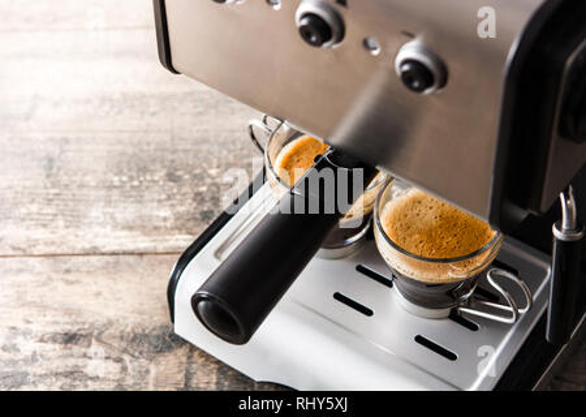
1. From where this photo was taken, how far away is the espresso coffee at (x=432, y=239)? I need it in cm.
about 72.9 centimeters
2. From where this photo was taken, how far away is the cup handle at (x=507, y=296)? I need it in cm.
about 72.3 centimeters
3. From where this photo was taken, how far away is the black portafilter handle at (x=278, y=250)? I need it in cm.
about 60.7 centimeters
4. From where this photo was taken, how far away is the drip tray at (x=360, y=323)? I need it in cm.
about 74.8 centimeters
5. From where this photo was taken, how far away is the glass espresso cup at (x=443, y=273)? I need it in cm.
about 71.5 centimeters
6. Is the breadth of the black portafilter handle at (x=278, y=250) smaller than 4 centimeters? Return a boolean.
true
